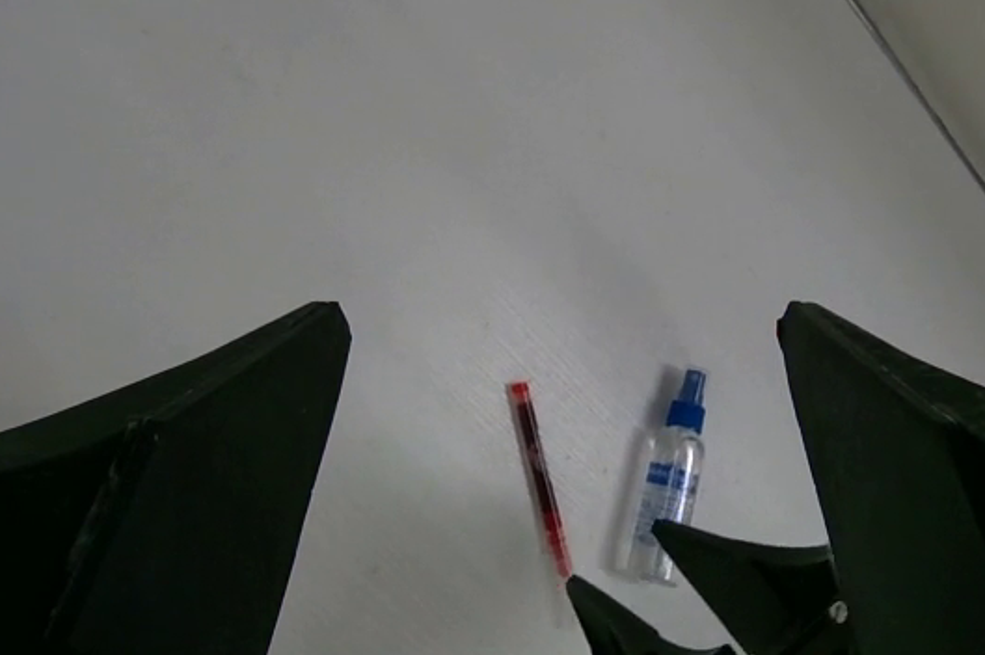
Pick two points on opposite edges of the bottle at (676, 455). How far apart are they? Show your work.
True span ≈ 12.7 cm
Edge pixels: (650, 580), (694, 369)
Span in the image = √((694 - 650)² + (580 - 369)²) = 216 px
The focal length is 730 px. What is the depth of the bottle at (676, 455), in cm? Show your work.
Distance from the camera = focal length × true span / span in the image = 730 × 12.7 / 216 = 42.9 cm
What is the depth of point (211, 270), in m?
0.360
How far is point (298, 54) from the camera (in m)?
0.402
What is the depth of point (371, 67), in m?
0.420
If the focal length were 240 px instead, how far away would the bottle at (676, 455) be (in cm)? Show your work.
Distance from the camera = focal length × true span / span in the image = 240 × 12.7 / 216 = 14.1 cm
